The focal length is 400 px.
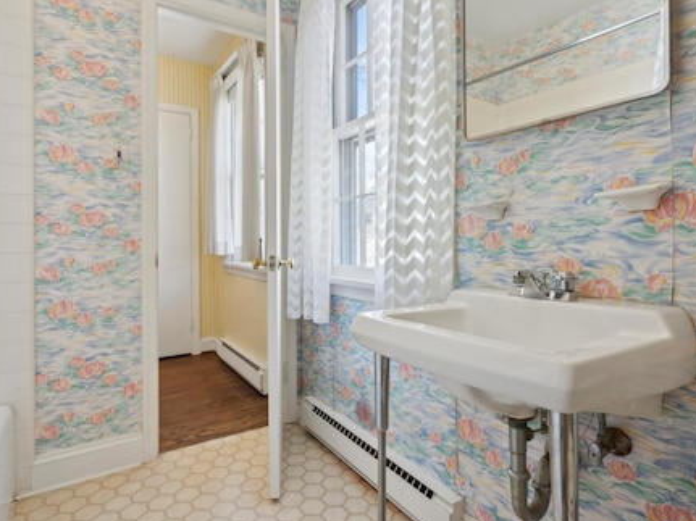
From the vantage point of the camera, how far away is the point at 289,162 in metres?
2.07

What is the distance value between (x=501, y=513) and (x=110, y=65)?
7.21ft

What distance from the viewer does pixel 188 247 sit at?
3325 mm

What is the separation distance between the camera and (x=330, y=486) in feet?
5.45

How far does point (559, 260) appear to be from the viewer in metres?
1.06

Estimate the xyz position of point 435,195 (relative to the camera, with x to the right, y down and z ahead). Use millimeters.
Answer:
(277, -215, 1309)

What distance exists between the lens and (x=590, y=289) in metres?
1.00

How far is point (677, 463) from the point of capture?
895 mm

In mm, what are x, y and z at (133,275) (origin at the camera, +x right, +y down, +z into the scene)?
(-979, 63, 1722)

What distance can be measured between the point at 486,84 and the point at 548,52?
18 centimetres

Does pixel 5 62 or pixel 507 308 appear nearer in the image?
pixel 507 308

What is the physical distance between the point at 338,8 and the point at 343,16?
46mm

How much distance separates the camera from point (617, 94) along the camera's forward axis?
0.92 metres

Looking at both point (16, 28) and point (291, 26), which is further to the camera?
point (291, 26)

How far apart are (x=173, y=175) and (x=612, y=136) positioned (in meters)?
3.14

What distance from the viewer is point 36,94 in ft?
4.80

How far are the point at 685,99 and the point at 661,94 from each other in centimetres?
4

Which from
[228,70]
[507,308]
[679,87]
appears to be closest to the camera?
[679,87]

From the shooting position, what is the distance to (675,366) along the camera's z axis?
788 millimetres

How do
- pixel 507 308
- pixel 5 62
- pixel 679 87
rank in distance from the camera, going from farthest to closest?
pixel 5 62 > pixel 507 308 > pixel 679 87

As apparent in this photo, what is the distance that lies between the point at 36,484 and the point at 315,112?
1.95m

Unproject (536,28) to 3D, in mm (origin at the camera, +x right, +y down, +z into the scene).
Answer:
(499, -625, 1072)

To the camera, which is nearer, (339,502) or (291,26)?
(339,502)
